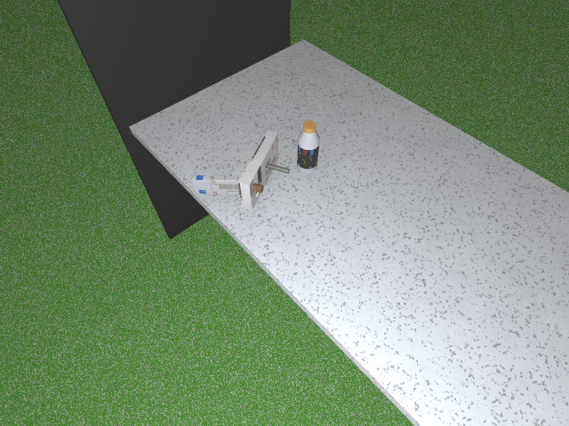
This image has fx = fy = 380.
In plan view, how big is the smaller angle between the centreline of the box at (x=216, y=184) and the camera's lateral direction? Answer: 2 degrees
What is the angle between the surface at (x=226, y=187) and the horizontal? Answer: 90 degrees
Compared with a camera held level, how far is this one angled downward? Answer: 54 degrees
